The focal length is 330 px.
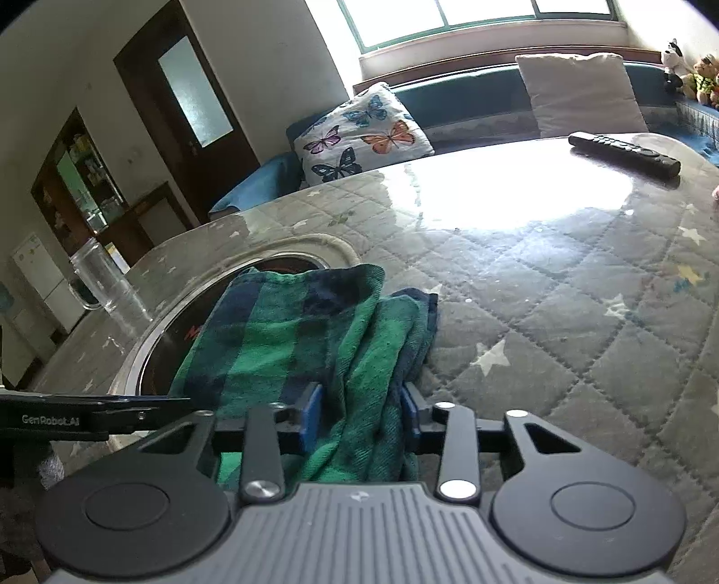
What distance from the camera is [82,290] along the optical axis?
0.516 metres

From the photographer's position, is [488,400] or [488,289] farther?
[488,289]

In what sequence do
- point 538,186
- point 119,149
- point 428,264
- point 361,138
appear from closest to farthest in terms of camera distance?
1. point 428,264
2. point 538,186
3. point 361,138
4. point 119,149

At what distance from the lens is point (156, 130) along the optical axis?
6.883 feet

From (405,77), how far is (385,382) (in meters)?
2.199

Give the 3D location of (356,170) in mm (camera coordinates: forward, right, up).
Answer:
(1433, -12, 646)

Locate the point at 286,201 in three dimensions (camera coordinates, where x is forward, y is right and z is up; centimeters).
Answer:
(53.0, -12.0, 18.5)

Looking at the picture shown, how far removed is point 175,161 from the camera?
2.307 m

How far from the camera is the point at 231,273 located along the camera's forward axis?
1.275ft

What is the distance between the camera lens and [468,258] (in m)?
0.236

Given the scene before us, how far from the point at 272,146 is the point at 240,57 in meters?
0.687

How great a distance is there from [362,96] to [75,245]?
14.585 ft

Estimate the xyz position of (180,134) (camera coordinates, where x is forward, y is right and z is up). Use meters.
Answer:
(2.273, -1.517, 1.522)

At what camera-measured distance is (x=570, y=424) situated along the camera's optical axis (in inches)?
4.75

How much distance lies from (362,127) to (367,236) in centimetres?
137.7

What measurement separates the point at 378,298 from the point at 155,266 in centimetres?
59.0

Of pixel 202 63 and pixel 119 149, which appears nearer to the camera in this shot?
pixel 202 63

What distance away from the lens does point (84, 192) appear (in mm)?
3219

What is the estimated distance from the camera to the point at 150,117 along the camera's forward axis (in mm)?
2023

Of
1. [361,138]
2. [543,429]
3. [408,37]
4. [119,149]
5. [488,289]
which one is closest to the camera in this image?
[543,429]

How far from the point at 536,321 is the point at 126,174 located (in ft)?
11.245

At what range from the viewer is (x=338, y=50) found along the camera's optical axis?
5.296 ft
